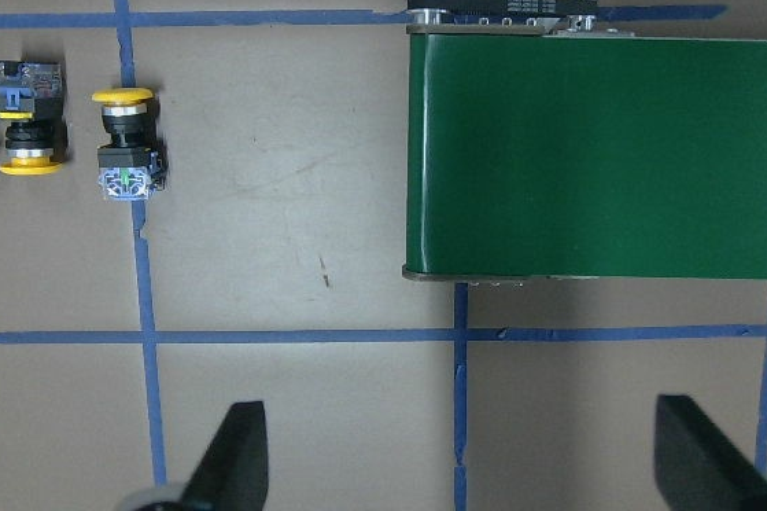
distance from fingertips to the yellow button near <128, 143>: 0.356 m
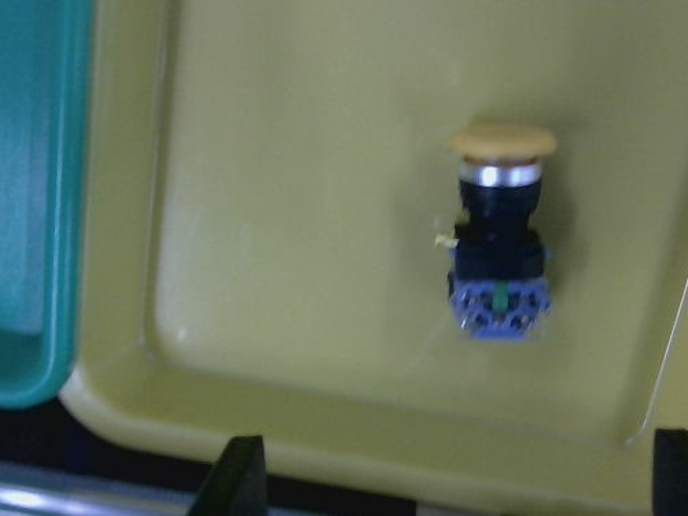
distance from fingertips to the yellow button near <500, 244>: 0.086 m
